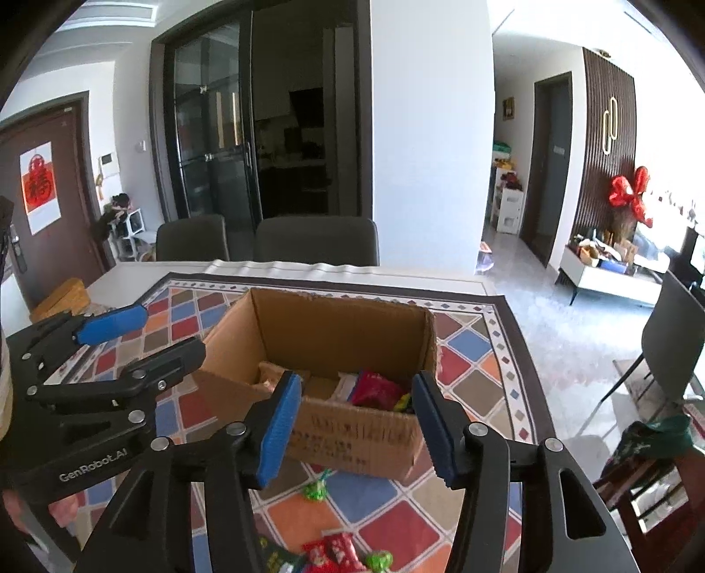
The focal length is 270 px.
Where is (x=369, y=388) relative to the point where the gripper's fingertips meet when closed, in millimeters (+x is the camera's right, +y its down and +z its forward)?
(16, 73, 210)

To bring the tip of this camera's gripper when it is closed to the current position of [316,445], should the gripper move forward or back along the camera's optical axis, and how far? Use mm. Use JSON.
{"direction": "forward", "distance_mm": 111}

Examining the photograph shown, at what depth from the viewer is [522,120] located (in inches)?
95.68

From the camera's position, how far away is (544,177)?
2.40 m

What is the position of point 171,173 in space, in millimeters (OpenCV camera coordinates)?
(-1358, -960, 1483)

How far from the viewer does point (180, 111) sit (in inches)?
48.37

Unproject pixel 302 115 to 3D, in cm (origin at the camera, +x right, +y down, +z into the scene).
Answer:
(-40.9, -143.8, 168.4)

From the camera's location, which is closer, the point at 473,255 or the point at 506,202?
the point at 473,255

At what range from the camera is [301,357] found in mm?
384

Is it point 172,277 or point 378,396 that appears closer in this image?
point 378,396

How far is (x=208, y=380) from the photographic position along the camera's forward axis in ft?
0.73

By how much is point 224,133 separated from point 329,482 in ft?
6.14

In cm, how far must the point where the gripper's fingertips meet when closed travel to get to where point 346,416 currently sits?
8.2

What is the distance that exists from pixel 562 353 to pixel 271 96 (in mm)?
2588

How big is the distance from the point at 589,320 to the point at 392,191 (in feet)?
6.16

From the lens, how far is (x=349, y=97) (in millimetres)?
1158

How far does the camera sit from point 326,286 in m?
0.64

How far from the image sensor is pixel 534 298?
1892 millimetres

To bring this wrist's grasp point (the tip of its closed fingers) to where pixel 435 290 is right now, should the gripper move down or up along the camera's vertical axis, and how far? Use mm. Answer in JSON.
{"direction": "up", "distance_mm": 67}

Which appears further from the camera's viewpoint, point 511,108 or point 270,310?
point 511,108

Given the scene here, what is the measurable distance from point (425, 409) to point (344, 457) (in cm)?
19.0

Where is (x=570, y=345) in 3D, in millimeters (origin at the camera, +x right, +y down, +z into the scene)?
(1468, 288, 1420)

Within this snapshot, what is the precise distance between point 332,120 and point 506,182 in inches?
103.10

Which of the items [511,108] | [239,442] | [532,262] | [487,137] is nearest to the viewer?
[239,442]

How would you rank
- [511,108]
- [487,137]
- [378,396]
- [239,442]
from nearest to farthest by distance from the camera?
[239,442] → [378,396] → [487,137] → [511,108]

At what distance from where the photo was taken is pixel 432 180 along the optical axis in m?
1.23

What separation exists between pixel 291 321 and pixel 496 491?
0.33m
